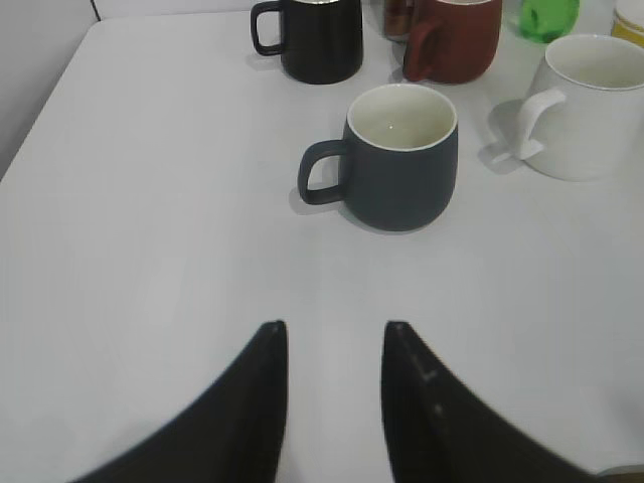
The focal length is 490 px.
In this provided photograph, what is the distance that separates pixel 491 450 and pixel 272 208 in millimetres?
339

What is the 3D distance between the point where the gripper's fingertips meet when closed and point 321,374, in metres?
0.19

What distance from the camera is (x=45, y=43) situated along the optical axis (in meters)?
0.55

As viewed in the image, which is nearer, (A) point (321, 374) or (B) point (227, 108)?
(A) point (321, 374)

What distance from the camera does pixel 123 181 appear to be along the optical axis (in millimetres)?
427

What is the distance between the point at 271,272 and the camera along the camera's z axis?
0.35 meters

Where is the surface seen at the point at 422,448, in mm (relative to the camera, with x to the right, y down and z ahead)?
(16, 35, 78)

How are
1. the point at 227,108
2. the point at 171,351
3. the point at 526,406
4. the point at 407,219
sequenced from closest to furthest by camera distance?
1. the point at 526,406
2. the point at 171,351
3. the point at 407,219
4. the point at 227,108

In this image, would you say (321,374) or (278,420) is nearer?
(278,420)

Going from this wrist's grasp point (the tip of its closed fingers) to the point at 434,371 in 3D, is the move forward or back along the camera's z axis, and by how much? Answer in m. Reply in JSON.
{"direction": "back", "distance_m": 0.028}

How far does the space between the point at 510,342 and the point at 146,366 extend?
0.23 m

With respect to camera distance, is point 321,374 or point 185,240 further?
point 185,240

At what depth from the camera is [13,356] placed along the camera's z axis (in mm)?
317

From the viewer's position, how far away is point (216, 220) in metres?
0.39

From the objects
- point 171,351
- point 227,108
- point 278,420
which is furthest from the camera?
point 227,108

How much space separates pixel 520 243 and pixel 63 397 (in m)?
0.32

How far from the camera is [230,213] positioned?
1.300 feet

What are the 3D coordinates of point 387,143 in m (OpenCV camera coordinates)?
(0.052, -0.064, 0.389)

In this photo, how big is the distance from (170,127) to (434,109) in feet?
0.84

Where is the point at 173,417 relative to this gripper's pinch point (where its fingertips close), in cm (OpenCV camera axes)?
(-8.8, 7.5, 16.7)

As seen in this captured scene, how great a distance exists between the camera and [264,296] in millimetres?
341

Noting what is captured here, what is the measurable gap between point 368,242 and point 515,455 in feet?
1.00

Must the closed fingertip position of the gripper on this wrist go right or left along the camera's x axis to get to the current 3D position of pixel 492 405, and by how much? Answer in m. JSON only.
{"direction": "right", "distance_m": 0.094}

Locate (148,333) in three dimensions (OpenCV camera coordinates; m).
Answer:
(-0.113, 0.071, 0.324)

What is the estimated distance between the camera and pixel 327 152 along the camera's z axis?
0.35m

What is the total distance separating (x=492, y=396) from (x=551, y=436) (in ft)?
0.11

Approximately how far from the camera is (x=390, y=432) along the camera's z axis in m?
0.10
